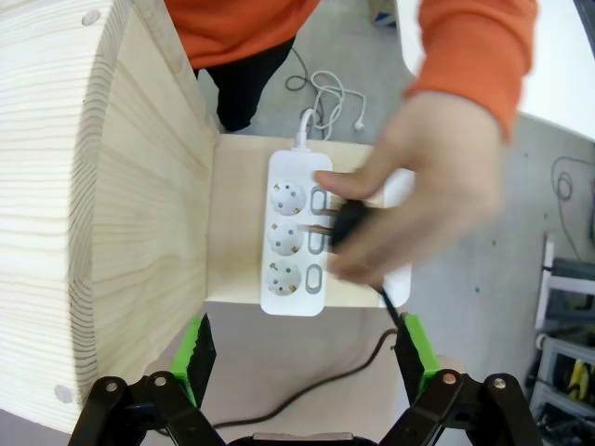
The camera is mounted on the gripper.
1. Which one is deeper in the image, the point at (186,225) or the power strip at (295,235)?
The power strip at (295,235) is the more distant one.
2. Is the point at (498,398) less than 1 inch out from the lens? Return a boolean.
false
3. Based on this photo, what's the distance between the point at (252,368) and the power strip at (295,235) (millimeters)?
Straight line: 211 millimeters.
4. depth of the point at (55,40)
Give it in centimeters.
About 9.1 centimeters.
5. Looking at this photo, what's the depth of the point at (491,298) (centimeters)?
That's 143.1 centimeters.
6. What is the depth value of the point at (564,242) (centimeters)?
Maybe 150.2 centimeters.
